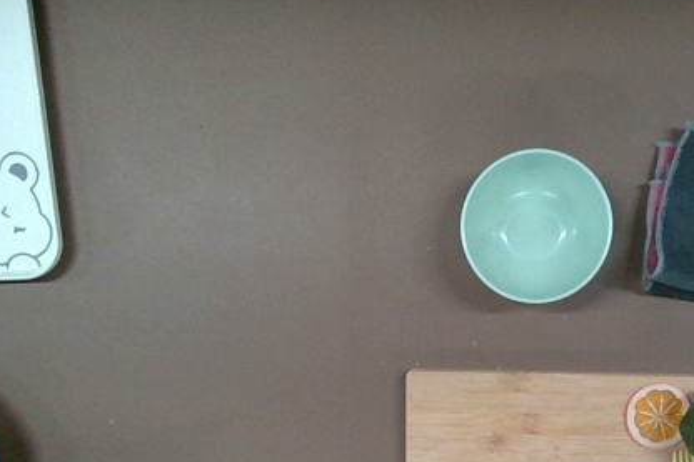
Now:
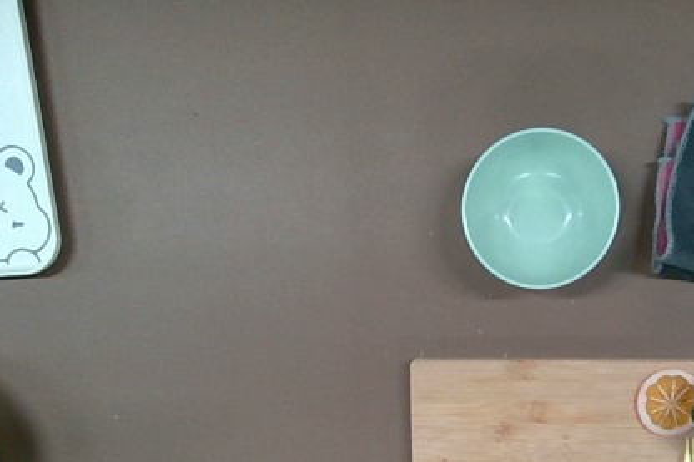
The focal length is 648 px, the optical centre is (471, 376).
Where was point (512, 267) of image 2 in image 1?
[508, 282]
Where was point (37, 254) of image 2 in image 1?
[38, 259]
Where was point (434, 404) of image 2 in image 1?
[428, 414]
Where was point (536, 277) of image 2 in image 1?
[530, 292]
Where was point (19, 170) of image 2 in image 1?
[22, 177]
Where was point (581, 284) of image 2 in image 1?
[574, 299]
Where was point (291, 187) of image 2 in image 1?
[292, 200]
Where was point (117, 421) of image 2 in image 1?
[112, 426]
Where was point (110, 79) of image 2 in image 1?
[118, 90]
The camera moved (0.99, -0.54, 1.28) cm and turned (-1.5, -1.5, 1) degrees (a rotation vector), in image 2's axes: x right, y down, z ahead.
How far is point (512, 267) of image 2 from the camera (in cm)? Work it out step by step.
In image 1: (508, 282)
Lens distortion: small
With the camera's turn undone = (508, 282) rotated by (1.5, 1.5, -1) degrees = (523, 264)
Parallax in x = 523 - 512 = 11 px
Pixels from centre = 523 - 471 = 52 px
Depth = (focal length * move right - pixels from centre * move ahead) / parallax = (648 * 0.99 - 52 * 1.28) / 11 = (641.52 - 66.56) / 11 = 574.96 / 11 = 52.3 cm
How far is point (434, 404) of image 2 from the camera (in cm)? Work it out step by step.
In image 1: (428, 414)
Lens distortion: small
With the camera's turn undone = (428, 414) rotated by (1.5, 1.5, -1) degrees = (446, 398)
Parallax in x = 446 - 434 = 12 px
Pixels from centre = 446 - 471 = -25 px
Depth = (focal length * move right - pixels from centre * move ahead) / parallax = (648 * 0.99 - (-25) * 1.28) / 12 = (641.52 - (-32)) / 12 = 673.52 / 12 = 56.1 cm
